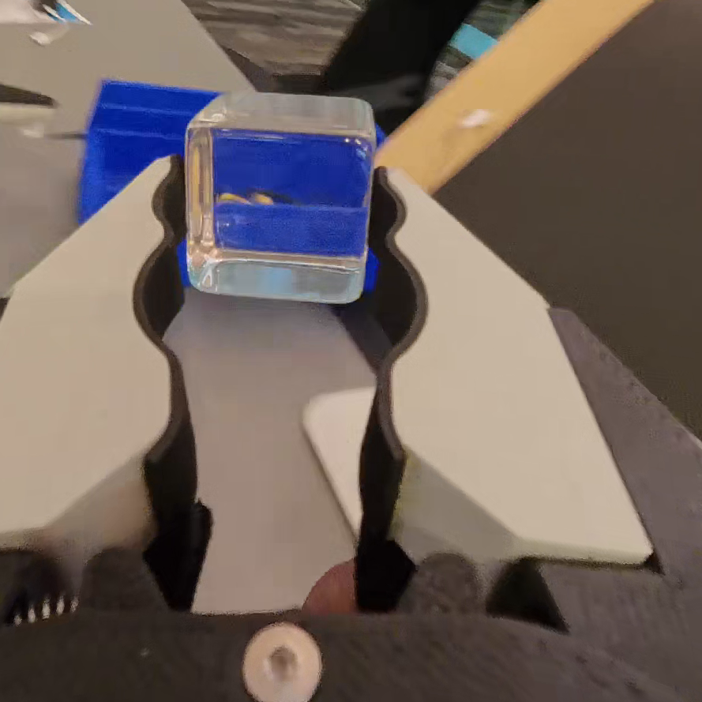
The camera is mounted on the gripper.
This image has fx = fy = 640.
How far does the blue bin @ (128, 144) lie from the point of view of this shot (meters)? Around 0.605 m.
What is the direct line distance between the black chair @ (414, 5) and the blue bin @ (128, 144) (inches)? Around 33.3 in.
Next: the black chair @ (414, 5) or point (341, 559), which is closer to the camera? Point (341, 559).
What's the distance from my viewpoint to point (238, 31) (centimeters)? Around 336.4 cm.
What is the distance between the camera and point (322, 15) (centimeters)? Around 410.3 cm.
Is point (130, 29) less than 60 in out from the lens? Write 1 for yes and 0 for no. 1
